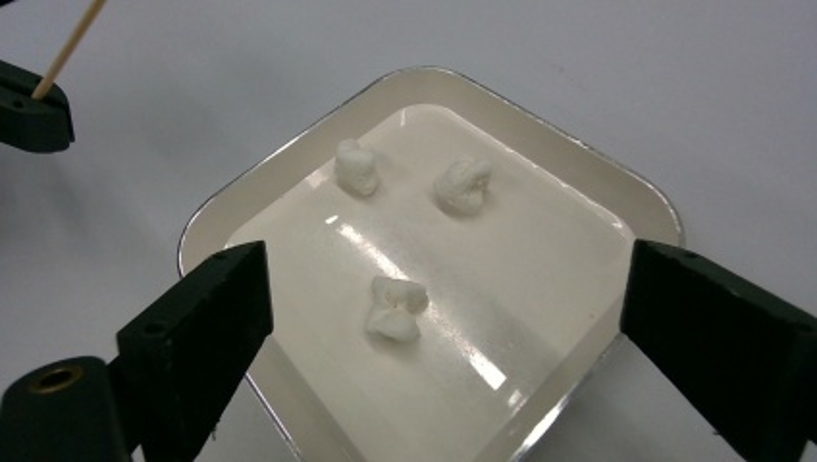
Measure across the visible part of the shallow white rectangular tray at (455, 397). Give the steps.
True span: about 15.0 cm
Edge pixels: (262, 400), (605, 158)
Span in the image = sqrt((605 - 262)^2 + (400 - 158)^2) = 420 px
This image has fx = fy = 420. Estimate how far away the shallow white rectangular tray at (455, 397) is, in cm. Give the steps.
Distance from the camera = focal length * true span / span in the image = 420 * 15.0 / 420 = 15.0 cm
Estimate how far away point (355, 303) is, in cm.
16.1
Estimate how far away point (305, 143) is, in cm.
19.2
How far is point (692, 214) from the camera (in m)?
0.164
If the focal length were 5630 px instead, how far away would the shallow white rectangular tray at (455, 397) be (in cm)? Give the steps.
Distance from the camera = focal length * true span / span in the image = 5630 * 15.0 / 420 = 201.1 cm
